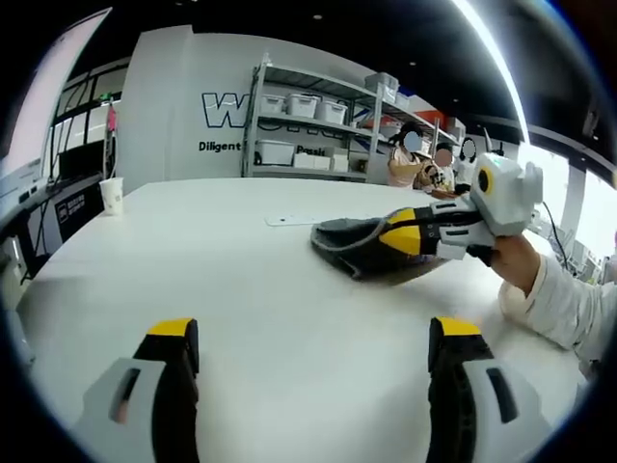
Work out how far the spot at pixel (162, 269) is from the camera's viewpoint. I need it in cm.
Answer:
Approximately 19.5 cm.
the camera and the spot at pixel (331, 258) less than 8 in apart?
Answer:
No.
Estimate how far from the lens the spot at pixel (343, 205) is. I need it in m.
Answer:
Approximately 0.575 m.
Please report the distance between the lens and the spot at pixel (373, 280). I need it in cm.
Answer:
Approximately 23.7 cm.
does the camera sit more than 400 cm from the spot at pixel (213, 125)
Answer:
No.
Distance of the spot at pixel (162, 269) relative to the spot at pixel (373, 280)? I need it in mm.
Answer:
Approximately 261 mm.
